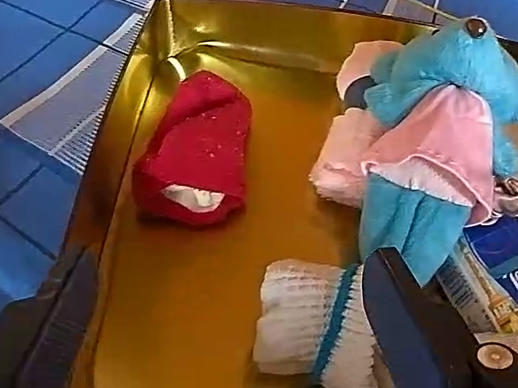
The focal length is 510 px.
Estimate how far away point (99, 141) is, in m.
0.224
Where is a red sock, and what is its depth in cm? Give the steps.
Pixel: (196, 150)
Opposite edges: (147, 145), (247, 152)
Size in the image = √((247 - 147)² + (152 - 145)²) = 100 px
Real size ≈ 5.1 cm
Distance from the camera = focal length · real size / size in the image = 510 · 5.1 / 100 = 26.0 cm
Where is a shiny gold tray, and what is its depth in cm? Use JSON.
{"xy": [168, 39], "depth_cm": 33.4}
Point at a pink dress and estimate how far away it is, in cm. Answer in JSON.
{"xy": [439, 138], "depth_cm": 20.9}
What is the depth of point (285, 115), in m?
0.316
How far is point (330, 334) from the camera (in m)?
0.174
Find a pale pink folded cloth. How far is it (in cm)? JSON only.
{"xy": [336, 159], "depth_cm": 24.7}
